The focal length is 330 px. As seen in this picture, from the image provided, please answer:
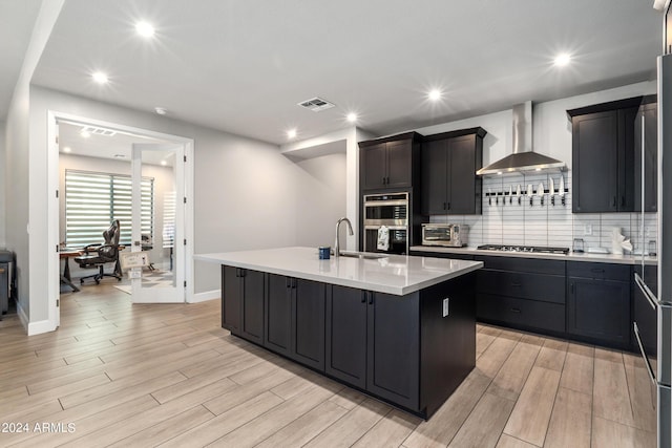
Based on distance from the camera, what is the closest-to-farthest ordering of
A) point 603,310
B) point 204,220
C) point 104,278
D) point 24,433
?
point 24,433 < point 603,310 < point 204,220 < point 104,278

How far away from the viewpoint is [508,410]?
206 centimetres

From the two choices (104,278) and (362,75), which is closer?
(362,75)

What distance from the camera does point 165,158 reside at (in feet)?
15.9

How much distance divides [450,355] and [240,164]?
14.5 feet

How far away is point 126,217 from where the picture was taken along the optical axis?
24.5ft

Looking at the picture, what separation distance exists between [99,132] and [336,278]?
483 centimetres

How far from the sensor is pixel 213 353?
2.95 m

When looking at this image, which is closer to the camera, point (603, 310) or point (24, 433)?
point (24, 433)

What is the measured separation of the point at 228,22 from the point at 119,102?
2.42 m

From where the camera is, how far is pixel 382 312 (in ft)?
6.71

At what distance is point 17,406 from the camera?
2082 mm

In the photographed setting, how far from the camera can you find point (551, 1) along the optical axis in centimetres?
211

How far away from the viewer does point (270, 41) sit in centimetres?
259

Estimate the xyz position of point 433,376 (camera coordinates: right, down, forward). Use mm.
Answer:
(601, 942, 2016)

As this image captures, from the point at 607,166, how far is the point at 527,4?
208 centimetres

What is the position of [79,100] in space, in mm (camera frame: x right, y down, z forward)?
(-2937, -1417, 3727)

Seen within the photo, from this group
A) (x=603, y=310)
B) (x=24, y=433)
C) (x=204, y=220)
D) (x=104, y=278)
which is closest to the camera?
(x=24, y=433)

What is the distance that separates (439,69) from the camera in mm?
3055

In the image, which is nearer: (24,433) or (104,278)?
(24,433)

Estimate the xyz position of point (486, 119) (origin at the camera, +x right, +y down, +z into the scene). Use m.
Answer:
(1.99, -1.39, 4.30)

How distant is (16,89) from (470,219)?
20.0ft

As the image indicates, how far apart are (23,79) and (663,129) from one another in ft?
18.0
